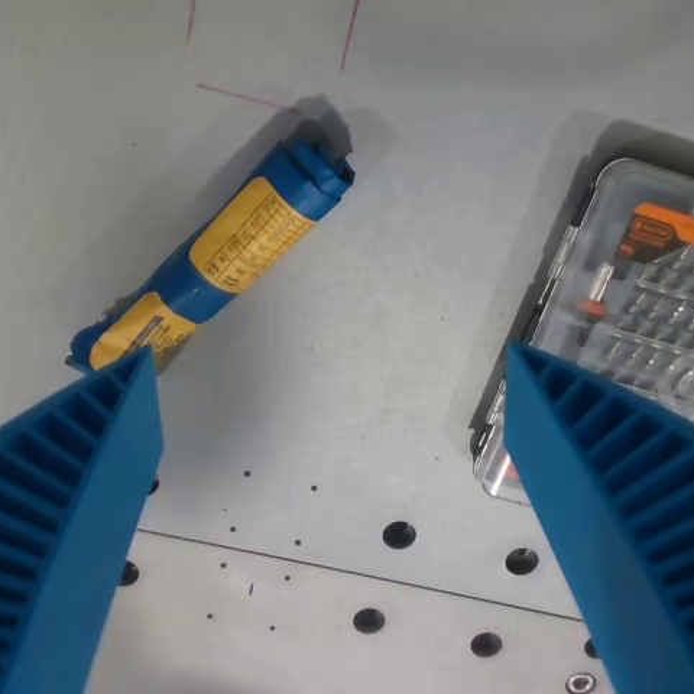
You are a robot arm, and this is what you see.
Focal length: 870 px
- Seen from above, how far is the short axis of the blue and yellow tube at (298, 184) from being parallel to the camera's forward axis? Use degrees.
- 42 deg
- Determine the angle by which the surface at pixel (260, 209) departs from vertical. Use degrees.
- 53 deg
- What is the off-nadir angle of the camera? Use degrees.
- 26 deg
